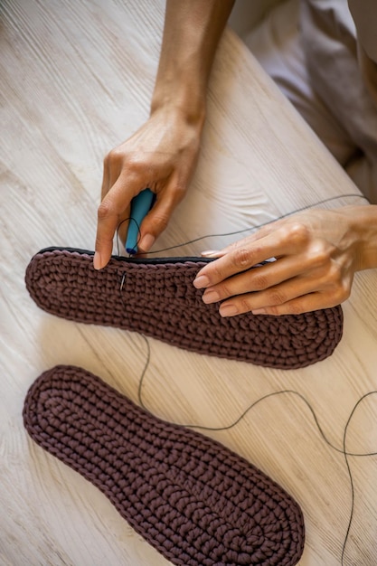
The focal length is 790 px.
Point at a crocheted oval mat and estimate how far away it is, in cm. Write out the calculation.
Location: (174, 310)
Endpoints: (28, 272), (332, 348)
Apparent span = √((332 − 28)² + (348 − 272)²) = 313 px
Real span ≈ 25.7 cm
Distance from the camera = focal length × real span ÷ apparent span = 790 × 25.7 ÷ 313 = 64.9 cm
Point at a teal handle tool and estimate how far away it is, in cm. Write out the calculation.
Location: (137, 218)
Endpoints: (127, 252), (146, 189)
Apparent span = √((146 − 127)² + (252 − 189)²) = 66 px
Real span ≈ 5.2 cm
Distance from the camera = focal length × real span ÷ apparent span = 790 × 5.2 ÷ 66 = 62.2 cm
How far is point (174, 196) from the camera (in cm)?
62.2
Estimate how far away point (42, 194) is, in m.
0.664
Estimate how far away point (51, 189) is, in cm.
66.4
